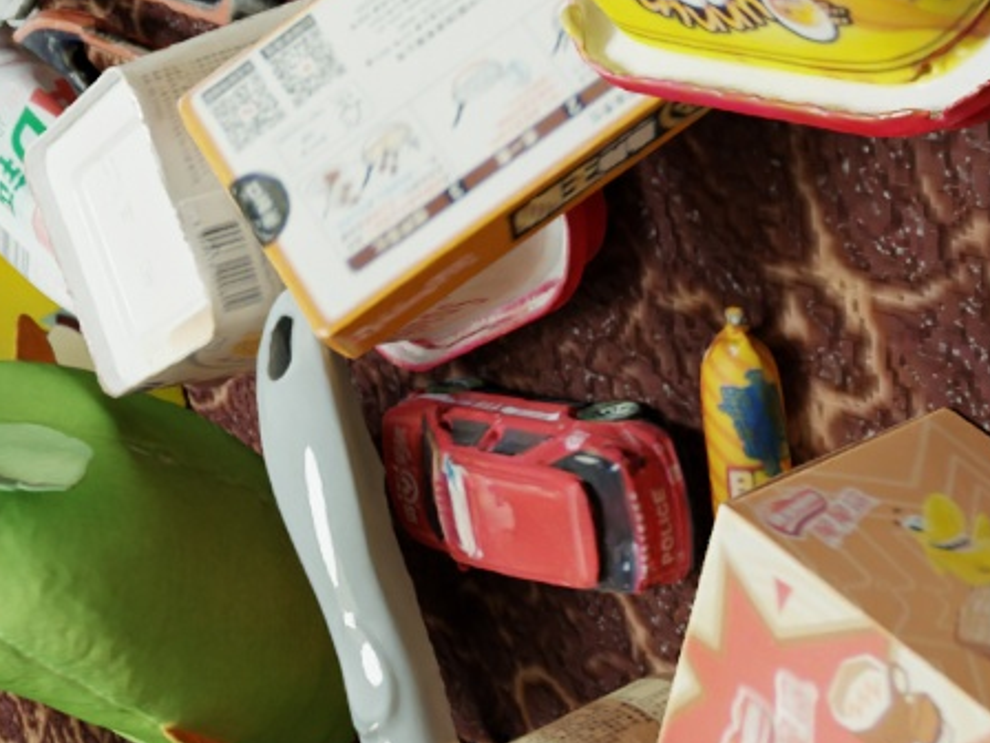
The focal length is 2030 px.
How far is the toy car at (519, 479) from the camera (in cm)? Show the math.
Opposite edges: (385, 477), (690, 503)
Actual span ≈ 8.8 cm
Span in the image = √((690 - 385)² + (503 - 477)²) = 306 px
Depth = focal length · actual span / span in the image = 2030 · 8.8 / 306 = 58.4 cm
